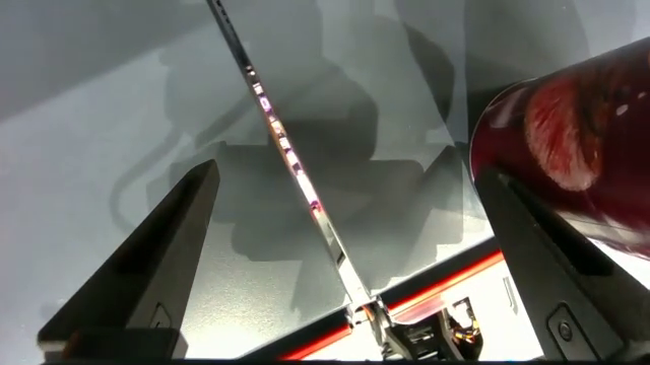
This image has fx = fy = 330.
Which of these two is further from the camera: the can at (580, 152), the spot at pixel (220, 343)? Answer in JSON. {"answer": "spot at pixel (220, 343)"}
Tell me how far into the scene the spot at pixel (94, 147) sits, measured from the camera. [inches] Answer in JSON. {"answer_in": 5.6}
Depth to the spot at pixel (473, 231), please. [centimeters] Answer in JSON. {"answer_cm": 14.8}
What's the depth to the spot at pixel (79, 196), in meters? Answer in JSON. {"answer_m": 0.142}
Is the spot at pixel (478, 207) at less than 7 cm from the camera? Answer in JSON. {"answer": false}
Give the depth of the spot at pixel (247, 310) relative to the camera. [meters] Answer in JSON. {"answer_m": 0.146}
